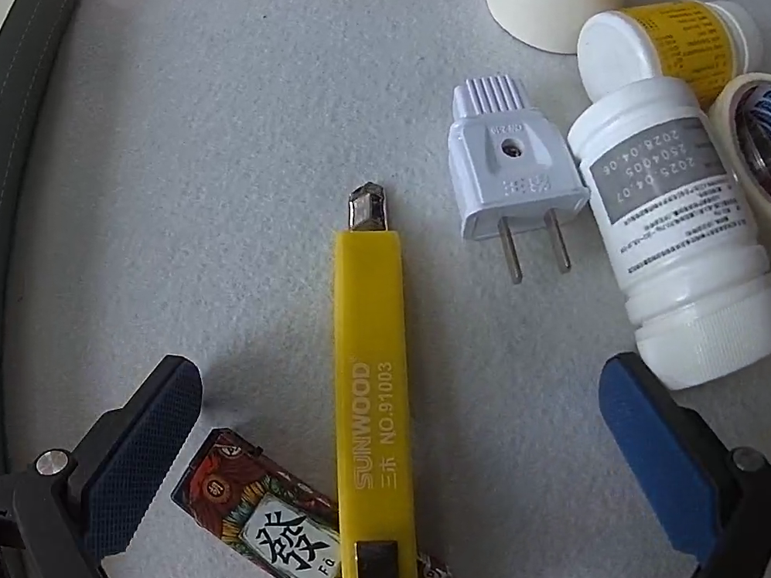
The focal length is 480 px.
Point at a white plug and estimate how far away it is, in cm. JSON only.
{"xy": [511, 168], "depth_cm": 11.4}
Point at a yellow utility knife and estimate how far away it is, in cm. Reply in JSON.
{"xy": [373, 430], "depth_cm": 9.6}
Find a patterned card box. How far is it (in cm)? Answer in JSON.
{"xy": [286, 536], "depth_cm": 9.1}
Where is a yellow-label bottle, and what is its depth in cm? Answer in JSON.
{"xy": [673, 45], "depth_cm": 10.7}
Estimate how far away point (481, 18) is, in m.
0.153
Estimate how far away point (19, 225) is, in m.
0.130
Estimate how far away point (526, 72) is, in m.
0.145
